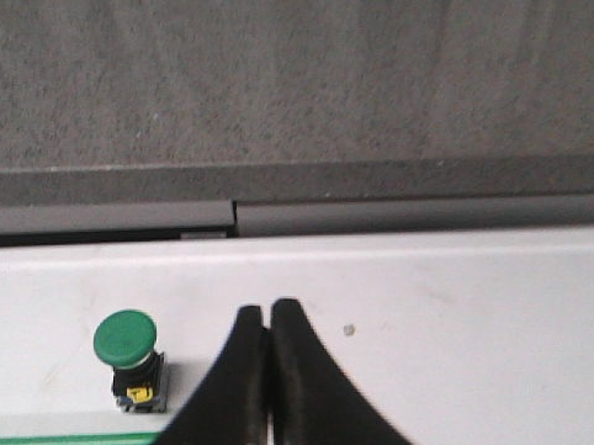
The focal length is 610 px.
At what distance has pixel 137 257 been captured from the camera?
512mm

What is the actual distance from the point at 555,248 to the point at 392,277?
0.462 ft

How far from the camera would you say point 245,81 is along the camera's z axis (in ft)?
1.713

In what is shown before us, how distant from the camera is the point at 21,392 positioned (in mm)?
430

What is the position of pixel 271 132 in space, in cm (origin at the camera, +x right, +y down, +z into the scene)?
(-2.0, -7.1, 47.4)

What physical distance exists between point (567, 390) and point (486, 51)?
11.58 inches

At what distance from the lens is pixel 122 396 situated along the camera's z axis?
400 mm

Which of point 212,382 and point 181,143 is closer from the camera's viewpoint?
point 212,382

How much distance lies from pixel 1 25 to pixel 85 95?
17.0 cm

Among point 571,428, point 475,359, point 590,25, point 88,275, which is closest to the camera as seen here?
point 571,428

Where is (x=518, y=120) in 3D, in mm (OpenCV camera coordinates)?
(173, -81, 485)

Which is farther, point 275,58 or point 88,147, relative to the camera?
point 275,58

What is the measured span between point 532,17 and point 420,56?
0.447 ft

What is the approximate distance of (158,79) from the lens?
0.525m

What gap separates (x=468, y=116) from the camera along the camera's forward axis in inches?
19.25

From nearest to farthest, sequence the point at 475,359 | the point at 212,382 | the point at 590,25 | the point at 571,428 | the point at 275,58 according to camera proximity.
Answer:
1. the point at 212,382
2. the point at 571,428
3. the point at 475,359
4. the point at 275,58
5. the point at 590,25

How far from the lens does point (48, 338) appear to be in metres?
0.460

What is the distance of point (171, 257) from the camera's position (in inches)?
20.18

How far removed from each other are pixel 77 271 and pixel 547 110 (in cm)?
40.5

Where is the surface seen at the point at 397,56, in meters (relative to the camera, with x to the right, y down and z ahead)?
(0.091, -0.151, 0.550)

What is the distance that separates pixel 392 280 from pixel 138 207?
0.708ft

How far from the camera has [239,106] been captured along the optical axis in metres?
0.498

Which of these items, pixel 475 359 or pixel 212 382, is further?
pixel 475 359
